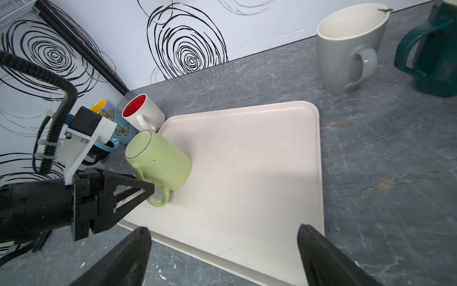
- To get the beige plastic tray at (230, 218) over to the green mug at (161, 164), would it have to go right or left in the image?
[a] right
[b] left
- [b]
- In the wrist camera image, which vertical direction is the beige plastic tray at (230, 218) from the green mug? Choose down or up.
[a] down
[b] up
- [a]
